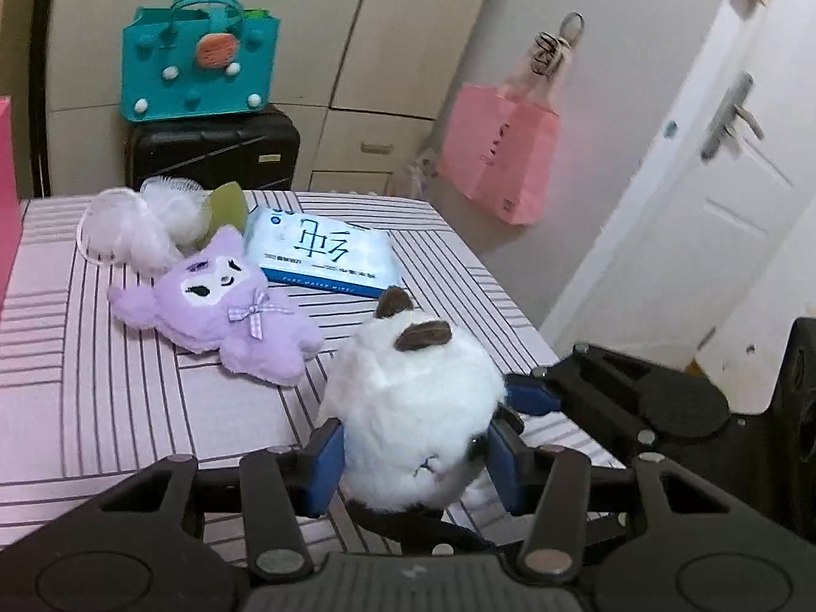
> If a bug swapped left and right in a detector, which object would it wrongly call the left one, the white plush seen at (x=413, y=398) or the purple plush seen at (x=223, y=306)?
The white plush.
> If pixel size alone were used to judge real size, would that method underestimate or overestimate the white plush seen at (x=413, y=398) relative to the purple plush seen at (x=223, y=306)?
Overestimate.
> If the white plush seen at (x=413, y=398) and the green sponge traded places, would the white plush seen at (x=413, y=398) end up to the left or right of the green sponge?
Left.
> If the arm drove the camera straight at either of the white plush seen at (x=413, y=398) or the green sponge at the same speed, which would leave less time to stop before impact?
The white plush.
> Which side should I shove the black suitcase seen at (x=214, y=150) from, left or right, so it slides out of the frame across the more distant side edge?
Left.
